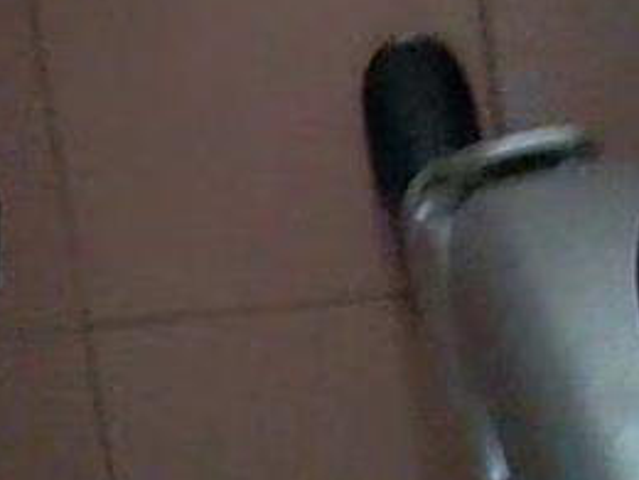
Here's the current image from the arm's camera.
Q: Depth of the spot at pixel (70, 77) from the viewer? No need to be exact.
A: roughly 0.66 meters
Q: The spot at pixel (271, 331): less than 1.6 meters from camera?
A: yes
